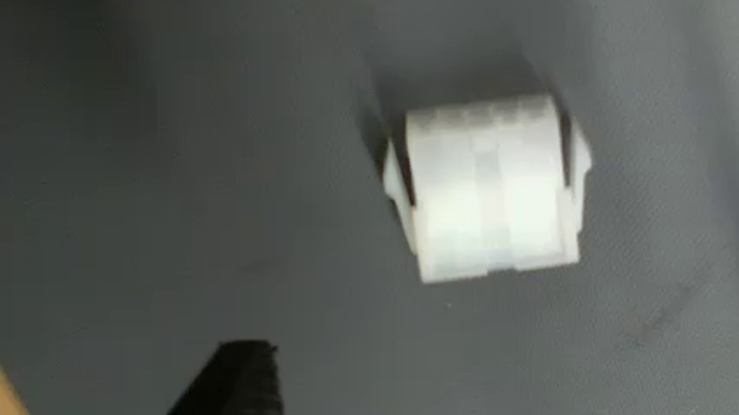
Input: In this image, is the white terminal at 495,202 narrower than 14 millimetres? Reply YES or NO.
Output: NO
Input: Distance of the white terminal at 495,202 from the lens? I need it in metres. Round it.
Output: 0.16 metres
